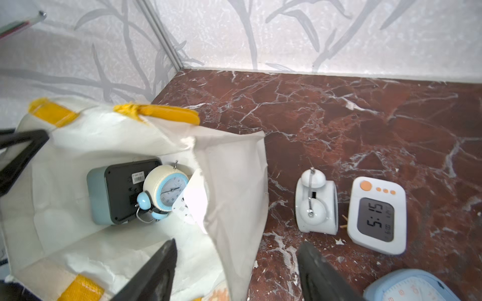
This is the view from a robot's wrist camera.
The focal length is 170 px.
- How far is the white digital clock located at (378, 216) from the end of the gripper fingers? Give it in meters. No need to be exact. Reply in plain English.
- Straight-line range from the fingertips to the white digital clock located at (378, 216): 0.26 meters.
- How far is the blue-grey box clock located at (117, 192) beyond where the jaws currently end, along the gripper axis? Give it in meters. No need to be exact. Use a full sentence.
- The blue-grey box clock located at (117, 192) lies ahead of the gripper tips, along the gripper axis, by 0.17 meters.
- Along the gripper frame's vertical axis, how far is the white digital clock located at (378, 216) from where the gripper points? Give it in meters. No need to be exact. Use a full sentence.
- The up/down offset of the white digital clock located at (378, 216) from the tool axis, in gripper coordinates, is 0.10 meters down.
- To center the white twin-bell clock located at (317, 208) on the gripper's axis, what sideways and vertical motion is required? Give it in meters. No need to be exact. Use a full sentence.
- In the tool frame, pointing the fingers straight at the white twin-bell clock located at (317, 208) calls for a shift of 0.11 meters right and 0.08 meters down.
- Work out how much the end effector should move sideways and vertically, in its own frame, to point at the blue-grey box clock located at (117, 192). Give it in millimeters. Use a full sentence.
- Aligning the claw with the blue-grey box clock located at (117, 192) in the tool frame takes 208 millimeters left and 105 millimeters down.
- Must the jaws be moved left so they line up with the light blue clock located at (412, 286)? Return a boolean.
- false
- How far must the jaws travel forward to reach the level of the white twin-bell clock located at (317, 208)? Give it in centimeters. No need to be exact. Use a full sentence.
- To be level with the white twin-bell clock located at (317, 208), the gripper must still advance 11 centimeters.
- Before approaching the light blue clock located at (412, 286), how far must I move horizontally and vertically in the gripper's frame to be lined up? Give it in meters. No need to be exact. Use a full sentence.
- The sideways and vertical offset from the gripper's axis to the light blue clock located at (412, 286) is 0.22 meters right and 0.14 meters down.
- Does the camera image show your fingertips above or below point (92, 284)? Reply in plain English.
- The fingertips appear above point (92, 284) in the camera image.
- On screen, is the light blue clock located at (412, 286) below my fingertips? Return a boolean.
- True.
